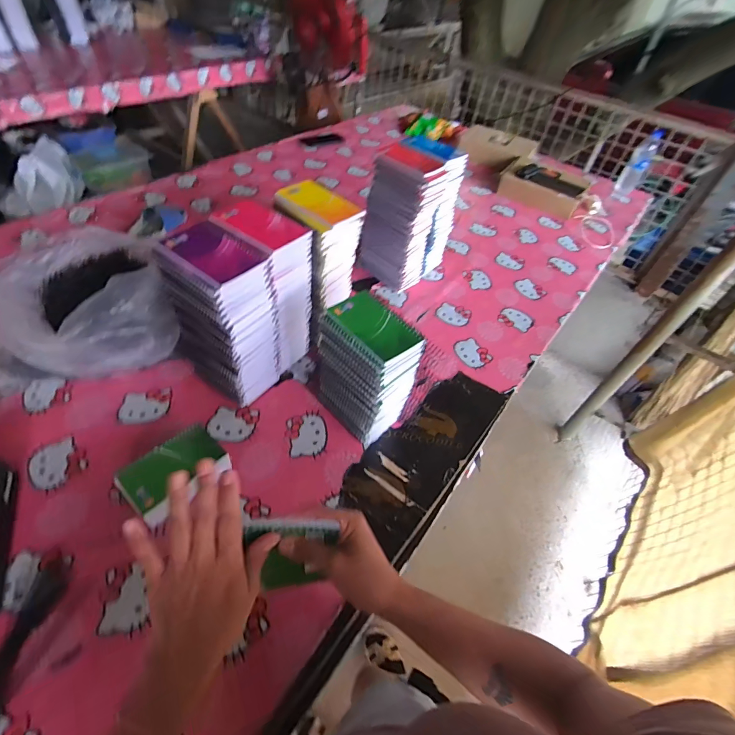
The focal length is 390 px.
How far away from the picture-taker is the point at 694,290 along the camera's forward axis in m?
1.36

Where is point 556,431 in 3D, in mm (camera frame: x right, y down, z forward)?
(951, 324, 1938)

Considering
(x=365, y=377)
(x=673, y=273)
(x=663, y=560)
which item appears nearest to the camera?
(x=365, y=377)

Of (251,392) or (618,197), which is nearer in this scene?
(251,392)

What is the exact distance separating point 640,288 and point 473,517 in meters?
1.37

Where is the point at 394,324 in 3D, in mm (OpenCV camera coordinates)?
(40, -64, 566)

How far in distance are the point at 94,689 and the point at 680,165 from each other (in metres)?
2.33

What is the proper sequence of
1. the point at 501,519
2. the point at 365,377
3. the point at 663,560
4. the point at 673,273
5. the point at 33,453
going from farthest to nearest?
the point at 673,273
the point at 501,519
the point at 663,560
the point at 33,453
the point at 365,377

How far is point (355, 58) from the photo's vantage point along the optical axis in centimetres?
193.4

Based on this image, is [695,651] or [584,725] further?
[695,651]

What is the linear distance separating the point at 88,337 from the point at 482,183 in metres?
1.50

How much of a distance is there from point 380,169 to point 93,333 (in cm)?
62.2

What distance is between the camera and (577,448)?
6.223 ft

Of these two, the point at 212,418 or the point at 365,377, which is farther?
the point at 212,418

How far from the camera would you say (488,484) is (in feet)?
5.19

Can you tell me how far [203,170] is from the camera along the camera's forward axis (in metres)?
1.35

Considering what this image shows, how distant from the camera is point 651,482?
1624mm

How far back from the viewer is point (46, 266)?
2.607ft

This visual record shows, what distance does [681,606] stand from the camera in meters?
0.94

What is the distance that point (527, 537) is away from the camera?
1.57 m

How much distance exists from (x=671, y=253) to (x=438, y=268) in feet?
4.39

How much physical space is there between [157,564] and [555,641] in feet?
5.34

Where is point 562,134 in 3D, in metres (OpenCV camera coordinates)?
(0.858, -1.025, 1.698)
